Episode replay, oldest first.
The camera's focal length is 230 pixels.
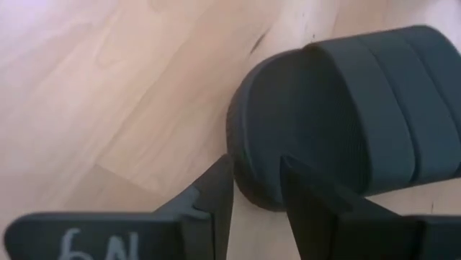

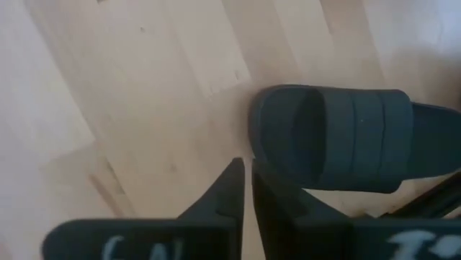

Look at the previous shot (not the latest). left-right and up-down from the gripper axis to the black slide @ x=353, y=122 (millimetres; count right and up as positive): [47, 20]
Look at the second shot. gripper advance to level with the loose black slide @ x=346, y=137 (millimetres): 69
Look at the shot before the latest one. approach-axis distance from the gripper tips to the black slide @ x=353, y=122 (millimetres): 7
